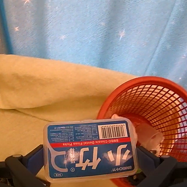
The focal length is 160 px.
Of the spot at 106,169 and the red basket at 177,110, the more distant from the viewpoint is the red basket at 177,110.
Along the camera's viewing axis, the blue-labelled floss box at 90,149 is 12 cm out.
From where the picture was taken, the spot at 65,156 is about 12 cm away.
